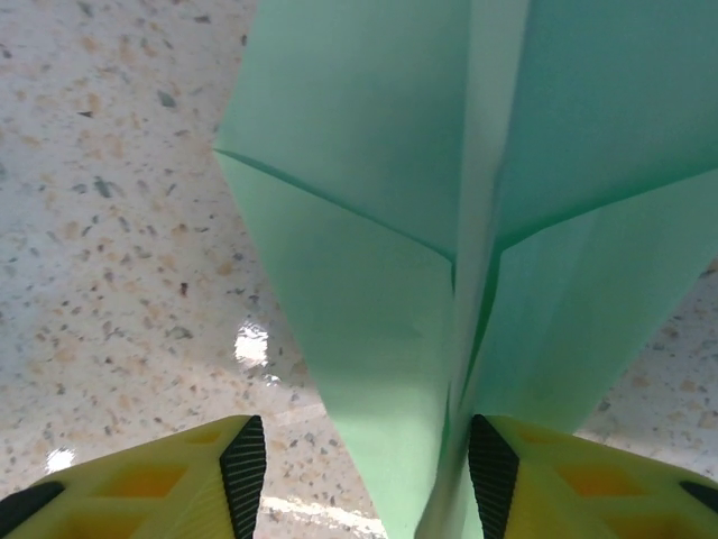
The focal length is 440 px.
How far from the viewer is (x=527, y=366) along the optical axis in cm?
9.5

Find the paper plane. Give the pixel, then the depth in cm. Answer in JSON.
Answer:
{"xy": [427, 224], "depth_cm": 9.1}

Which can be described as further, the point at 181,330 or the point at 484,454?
the point at 181,330

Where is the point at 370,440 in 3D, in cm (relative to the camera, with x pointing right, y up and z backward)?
(0.3, -4.1, -10.8)

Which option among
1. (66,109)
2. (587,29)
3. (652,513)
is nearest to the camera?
(652,513)

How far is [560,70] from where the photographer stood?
3.08 inches

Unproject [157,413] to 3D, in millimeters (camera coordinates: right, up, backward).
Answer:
(-55, -38, -118)

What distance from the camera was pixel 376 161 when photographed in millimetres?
89

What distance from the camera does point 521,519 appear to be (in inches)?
2.57

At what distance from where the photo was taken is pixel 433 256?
92 mm

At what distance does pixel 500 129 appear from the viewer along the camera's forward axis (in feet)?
0.272

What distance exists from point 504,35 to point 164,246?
8.4cm

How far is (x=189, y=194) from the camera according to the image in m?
0.098

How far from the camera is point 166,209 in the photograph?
100 mm

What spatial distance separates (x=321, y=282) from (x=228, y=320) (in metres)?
0.026

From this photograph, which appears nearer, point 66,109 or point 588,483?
point 588,483

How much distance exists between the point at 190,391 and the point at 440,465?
0.217 ft

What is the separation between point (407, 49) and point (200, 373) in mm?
89
